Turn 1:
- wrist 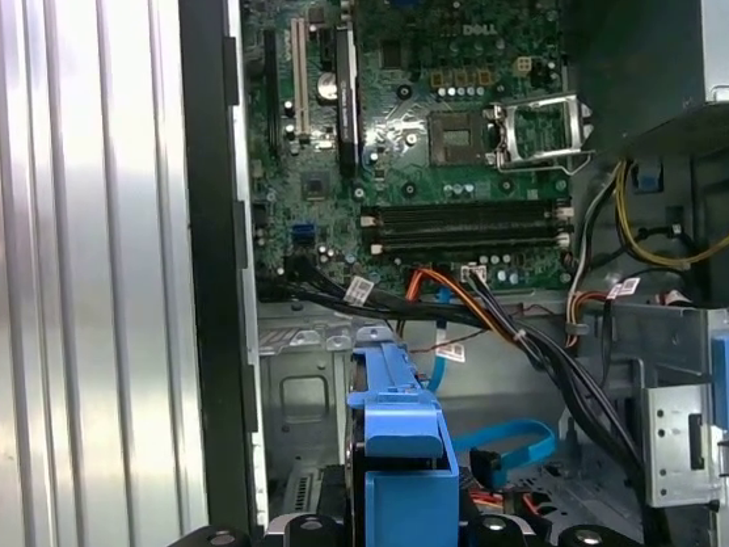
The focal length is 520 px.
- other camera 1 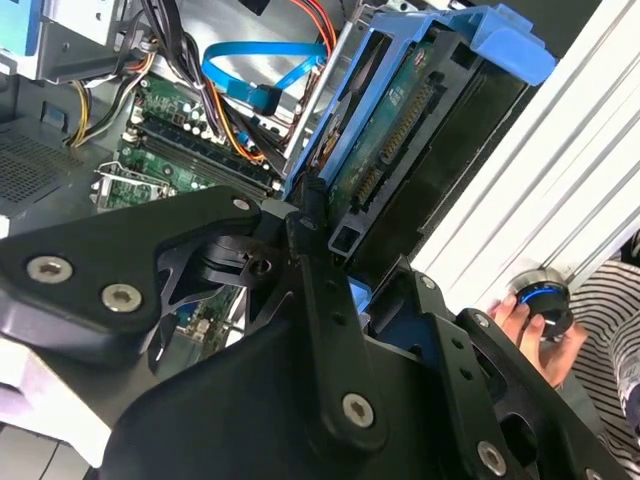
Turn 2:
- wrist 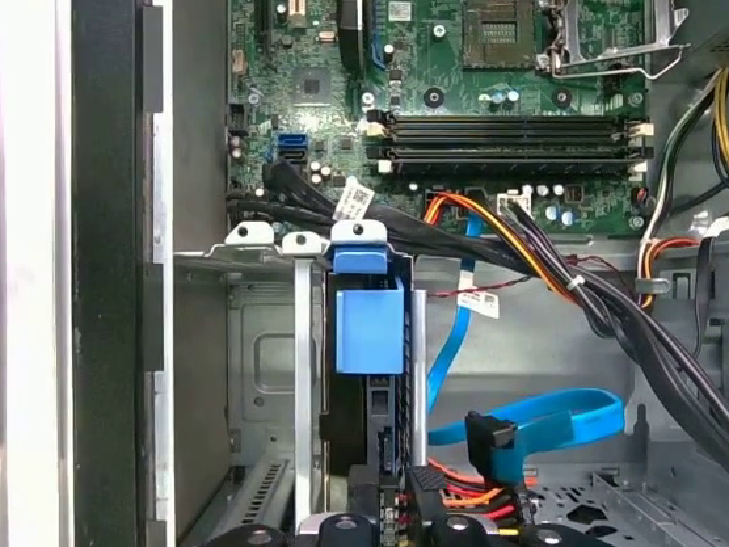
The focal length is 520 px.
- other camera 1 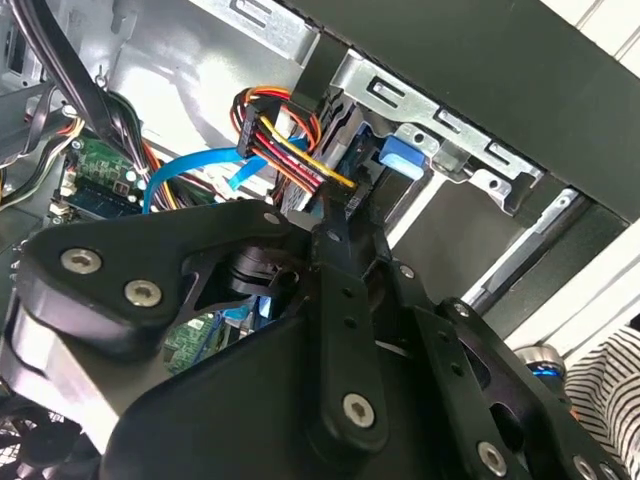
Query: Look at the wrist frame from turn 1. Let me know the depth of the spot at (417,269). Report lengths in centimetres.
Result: 36.9 centimetres
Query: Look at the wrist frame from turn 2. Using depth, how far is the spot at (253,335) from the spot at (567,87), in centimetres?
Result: 23.7 centimetres
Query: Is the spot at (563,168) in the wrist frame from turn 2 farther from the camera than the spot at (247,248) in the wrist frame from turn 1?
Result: yes
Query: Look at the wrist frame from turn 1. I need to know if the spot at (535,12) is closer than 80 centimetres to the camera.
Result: yes
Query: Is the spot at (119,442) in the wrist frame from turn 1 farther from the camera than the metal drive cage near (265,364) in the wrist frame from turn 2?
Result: yes
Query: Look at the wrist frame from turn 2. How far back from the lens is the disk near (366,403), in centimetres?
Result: 16.7 centimetres
